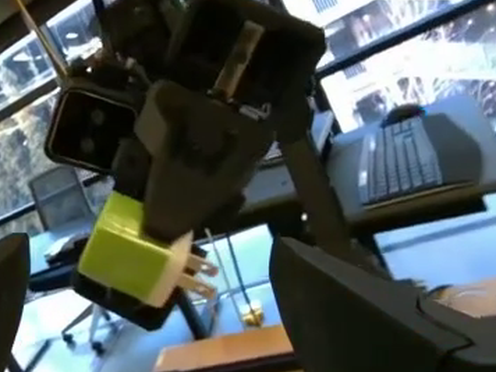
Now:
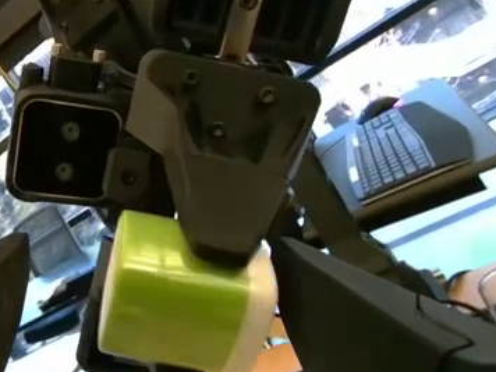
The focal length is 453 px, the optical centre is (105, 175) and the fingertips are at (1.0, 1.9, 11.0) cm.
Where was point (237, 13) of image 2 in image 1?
[230, 63]
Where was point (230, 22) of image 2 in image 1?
[224, 69]
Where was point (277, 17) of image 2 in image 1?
[260, 71]
